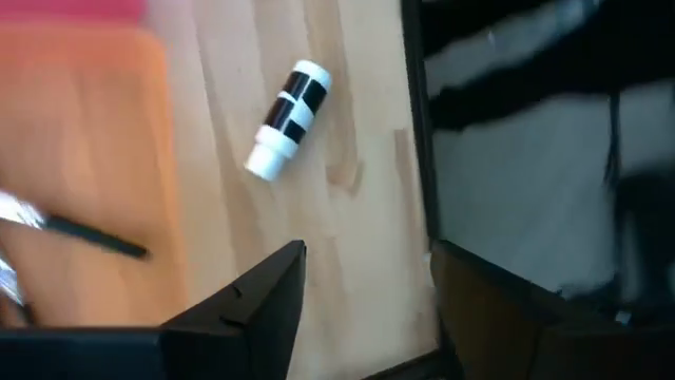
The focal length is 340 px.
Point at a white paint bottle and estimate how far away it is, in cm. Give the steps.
Pixel: (289, 119)
Endpoints: (258, 175), (319, 65)
Span in the image = sqrt((319 - 258)^2 + (175 - 65)^2) = 126 px
Real span ≈ 9.9 cm
Distance from the camera = focal length * real span / span in the image = 340 * 9.9 / 126 = 26.7 cm
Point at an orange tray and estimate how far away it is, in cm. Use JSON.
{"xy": [88, 164], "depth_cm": 24.4}
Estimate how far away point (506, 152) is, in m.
0.385
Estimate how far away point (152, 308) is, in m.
0.266
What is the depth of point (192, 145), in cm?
27.0
